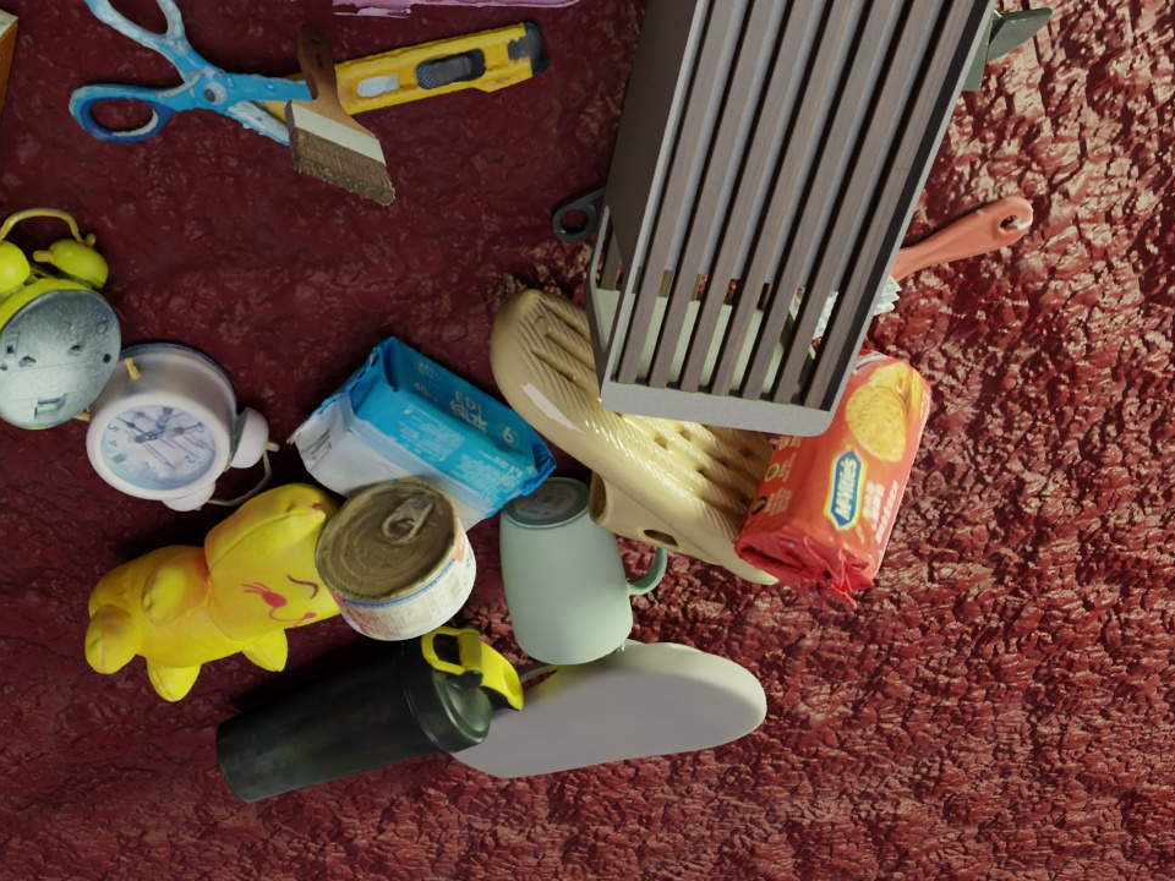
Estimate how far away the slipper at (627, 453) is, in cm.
68.2
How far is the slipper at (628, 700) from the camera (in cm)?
85.0
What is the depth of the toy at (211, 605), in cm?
73.1
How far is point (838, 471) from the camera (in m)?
0.618
